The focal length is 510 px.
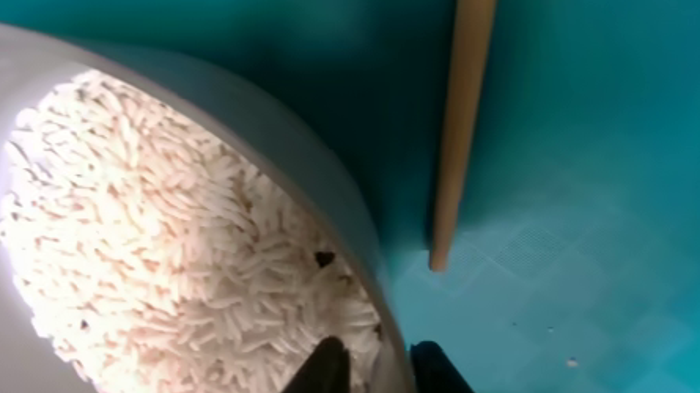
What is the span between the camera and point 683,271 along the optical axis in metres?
0.106

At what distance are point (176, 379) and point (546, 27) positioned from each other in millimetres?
108

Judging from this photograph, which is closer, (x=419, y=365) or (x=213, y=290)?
(x=419, y=365)

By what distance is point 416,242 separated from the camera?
11.4 cm

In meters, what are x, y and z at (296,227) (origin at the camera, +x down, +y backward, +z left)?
(0.006, -0.103, 0.011)

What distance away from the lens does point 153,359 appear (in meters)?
0.119

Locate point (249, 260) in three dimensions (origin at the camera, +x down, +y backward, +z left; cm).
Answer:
(1.3, -10.7, 2.0)

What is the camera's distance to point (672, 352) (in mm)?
115

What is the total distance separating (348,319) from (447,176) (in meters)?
0.035

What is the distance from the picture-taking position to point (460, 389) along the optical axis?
2.84 inches

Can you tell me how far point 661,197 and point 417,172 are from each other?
0.163 feet

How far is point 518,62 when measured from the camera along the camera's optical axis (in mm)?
94

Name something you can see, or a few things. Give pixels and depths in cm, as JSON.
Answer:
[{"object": "flat teal plastic serving tray", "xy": [615, 260], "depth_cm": 10.7}]

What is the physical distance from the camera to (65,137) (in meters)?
0.108

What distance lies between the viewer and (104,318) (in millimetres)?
120

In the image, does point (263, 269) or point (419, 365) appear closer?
point (419, 365)

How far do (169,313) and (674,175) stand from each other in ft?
0.358
